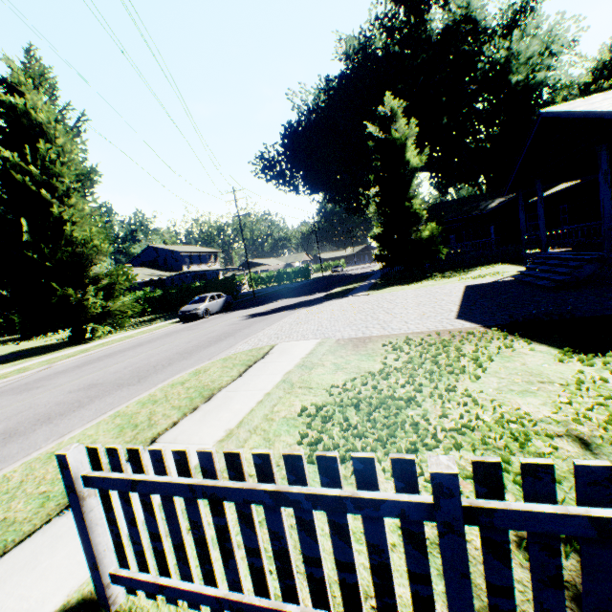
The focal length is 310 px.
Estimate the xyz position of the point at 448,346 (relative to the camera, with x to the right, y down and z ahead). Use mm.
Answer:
(3180, 910, 6852)

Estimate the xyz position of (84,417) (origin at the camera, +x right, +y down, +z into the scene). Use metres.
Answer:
(-4.71, 2.37, 6.50)

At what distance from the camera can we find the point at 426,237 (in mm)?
22609

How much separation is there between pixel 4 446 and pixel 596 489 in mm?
8392

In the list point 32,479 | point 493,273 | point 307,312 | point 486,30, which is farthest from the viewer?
point 486,30

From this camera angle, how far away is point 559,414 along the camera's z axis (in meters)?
4.01

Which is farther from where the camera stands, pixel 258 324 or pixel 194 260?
pixel 194 260

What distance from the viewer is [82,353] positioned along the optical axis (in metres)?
14.8

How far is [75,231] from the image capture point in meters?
19.1

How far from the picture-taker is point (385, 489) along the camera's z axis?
10.6 feet

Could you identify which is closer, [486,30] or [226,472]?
[226,472]

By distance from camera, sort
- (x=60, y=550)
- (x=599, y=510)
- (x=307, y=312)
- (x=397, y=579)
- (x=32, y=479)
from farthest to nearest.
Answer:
(x=307, y=312), (x=32, y=479), (x=60, y=550), (x=397, y=579), (x=599, y=510)

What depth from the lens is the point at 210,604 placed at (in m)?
2.03

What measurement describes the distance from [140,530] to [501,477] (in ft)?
7.78

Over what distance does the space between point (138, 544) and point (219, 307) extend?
21.8 meters

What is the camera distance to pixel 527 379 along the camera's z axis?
4895mm

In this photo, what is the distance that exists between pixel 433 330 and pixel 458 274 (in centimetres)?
1455

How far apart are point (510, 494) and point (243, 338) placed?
9.69 m

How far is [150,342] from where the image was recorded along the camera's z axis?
15.0 metres

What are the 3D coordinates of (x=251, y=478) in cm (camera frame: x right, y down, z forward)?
(-64, 202, 358)

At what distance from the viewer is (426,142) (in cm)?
3872

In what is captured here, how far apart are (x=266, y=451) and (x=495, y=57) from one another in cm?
4717

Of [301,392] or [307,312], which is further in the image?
[307,312]
